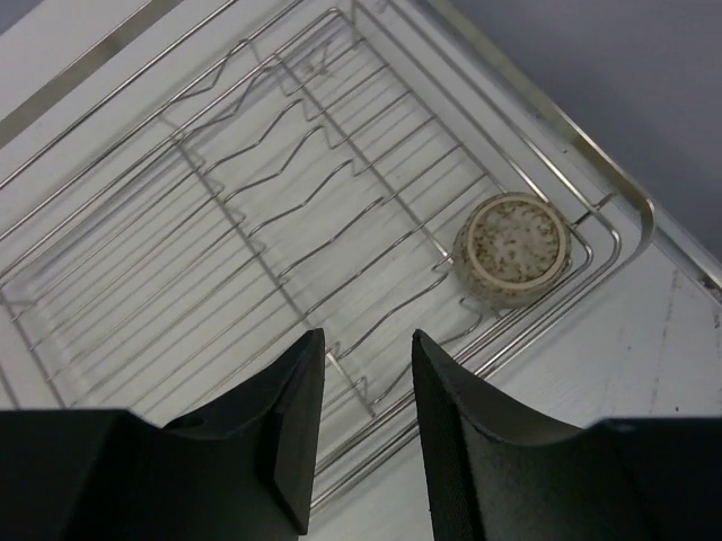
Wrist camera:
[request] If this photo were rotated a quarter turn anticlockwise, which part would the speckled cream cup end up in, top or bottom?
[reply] top
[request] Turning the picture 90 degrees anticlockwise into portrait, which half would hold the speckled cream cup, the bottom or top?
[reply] top
